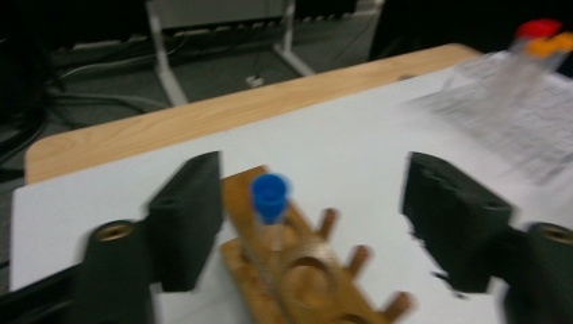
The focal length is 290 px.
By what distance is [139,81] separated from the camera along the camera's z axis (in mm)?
1549

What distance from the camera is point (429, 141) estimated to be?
0.36 metres

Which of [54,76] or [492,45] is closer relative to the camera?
[492,45]

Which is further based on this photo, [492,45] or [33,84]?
[33,84]

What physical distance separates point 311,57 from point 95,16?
1.29 meters

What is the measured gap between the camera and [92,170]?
27.8 cm

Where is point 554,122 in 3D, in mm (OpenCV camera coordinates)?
(269, -41, 292)

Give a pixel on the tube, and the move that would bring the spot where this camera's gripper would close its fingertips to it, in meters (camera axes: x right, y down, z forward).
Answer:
[270, 199], offset (-0.016, 0.008, 0.007)

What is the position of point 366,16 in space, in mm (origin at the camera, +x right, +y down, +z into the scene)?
(715, -1299, 2599)

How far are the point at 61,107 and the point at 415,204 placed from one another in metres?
1.67

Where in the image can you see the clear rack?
(514, 77)

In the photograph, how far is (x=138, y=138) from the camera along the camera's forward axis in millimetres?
345

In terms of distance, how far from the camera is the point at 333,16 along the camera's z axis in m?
2.45

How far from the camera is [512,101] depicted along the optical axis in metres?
0.32

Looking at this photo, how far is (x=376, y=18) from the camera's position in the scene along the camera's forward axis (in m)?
2.60

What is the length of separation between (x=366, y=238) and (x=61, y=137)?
353mm

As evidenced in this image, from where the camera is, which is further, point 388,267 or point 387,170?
point 387,170

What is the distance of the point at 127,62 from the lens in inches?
65.87

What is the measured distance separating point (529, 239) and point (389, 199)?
0.23 meters
